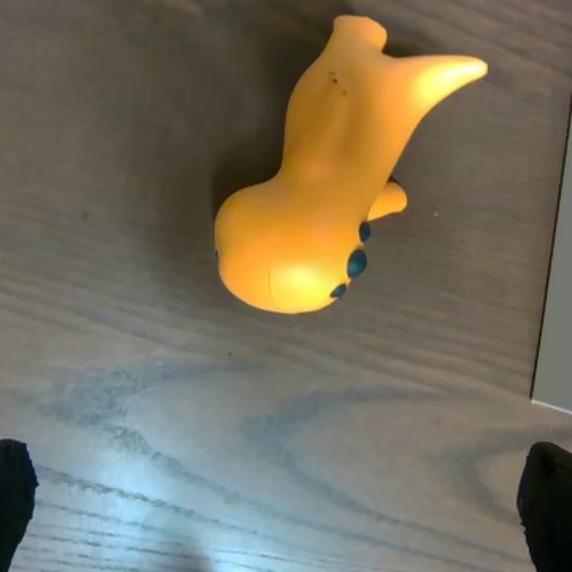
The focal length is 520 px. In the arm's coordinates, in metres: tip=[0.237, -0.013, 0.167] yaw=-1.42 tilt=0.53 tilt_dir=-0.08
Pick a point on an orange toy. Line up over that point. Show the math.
Orange toy: at (291, 223)
Spot straight below the gripper: (222, 369)
Gap right in the image: about 0.024 m
Gap up in the image: about 0.067 m
Image right, in the arm's axes = (cos(yaw), sin(yaw)) = (cos(-1.42), sin(-1.42)) = (0.150, -0.989)
Image up, in the arm's axes = (-sin(yaw), cos(yaw)) = (0.989, 0.150)
Move = gap right * image right + gap up * image up = 0.024 * (0.150, -0.989) + 0.067 * (0.989, 0.150) = (0.070, -0.014) m
Target = tip + move = (0.237, -0.013) + (0.070, -0.014) = (0.307, -0.027) m
Length of the move = sqrt(0.070^2 + (-0.014)^2) = 0.071 m
Lined up already (within 0.02 m)? 0.071 >= 0.02, so no
